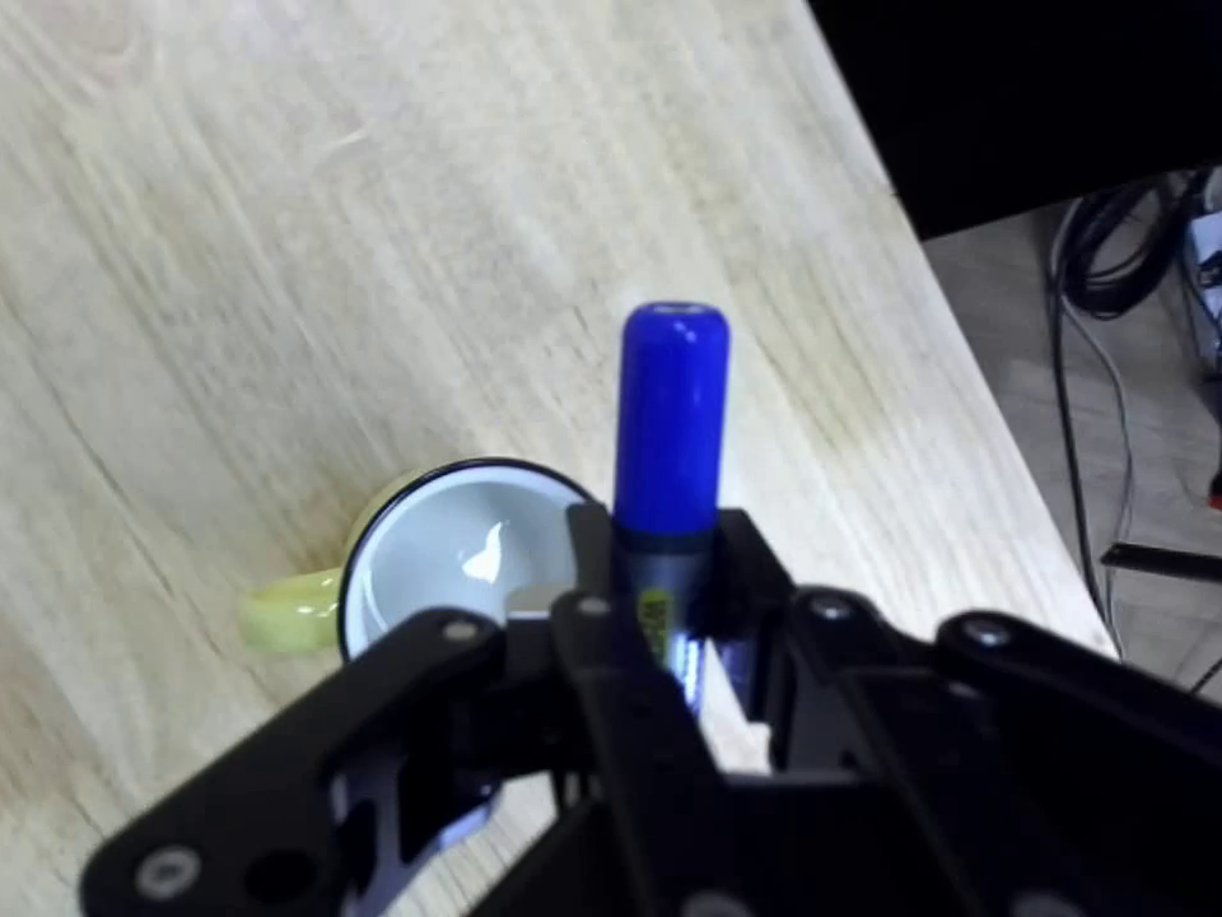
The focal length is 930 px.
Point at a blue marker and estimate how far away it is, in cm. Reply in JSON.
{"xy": [674, 354], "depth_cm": 15.3}
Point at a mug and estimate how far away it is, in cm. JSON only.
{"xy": [458, 539], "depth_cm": 31.4}
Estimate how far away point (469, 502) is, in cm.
30.2
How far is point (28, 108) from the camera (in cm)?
33.2
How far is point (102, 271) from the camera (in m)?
0.340
